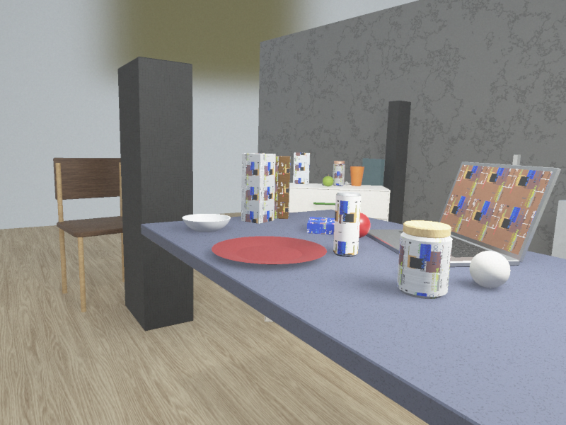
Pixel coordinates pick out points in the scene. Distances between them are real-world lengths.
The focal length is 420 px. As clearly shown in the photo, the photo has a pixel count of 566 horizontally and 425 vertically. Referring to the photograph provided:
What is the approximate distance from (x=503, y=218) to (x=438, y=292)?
0.399 m

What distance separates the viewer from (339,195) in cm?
87.2

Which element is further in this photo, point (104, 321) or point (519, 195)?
point (104, 321)

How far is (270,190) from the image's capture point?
1.265m

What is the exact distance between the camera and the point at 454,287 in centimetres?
70.5

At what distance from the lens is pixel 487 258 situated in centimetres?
69.0

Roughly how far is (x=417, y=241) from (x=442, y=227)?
0.047 metres

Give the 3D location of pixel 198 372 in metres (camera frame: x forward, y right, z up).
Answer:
(1.772, -0.358, -0.678)

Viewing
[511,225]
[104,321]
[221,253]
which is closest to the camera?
[221,253]

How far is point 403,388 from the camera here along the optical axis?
418mm

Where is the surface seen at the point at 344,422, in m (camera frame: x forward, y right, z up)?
(1.478, 0.216, -0.741)

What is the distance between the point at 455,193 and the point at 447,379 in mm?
804

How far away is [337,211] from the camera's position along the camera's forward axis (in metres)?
0.880

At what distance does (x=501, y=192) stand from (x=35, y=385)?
1782 mm

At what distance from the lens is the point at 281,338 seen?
6.941ft

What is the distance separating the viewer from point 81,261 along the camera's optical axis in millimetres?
2321

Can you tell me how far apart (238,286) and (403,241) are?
10.99 inches

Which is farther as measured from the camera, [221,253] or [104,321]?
[104,321]

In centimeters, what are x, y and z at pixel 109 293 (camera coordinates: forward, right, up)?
(266.8, -110.7, -51.6)

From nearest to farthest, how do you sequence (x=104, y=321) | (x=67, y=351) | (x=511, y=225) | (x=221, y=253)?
(x=221, y=253) → (x=511, y=225) → (x=67, y=351) → (x=104, y=321)

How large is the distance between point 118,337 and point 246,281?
1.638 m

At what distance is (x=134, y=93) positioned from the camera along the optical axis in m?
2.033

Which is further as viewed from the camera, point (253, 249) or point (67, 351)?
point (67, 351)
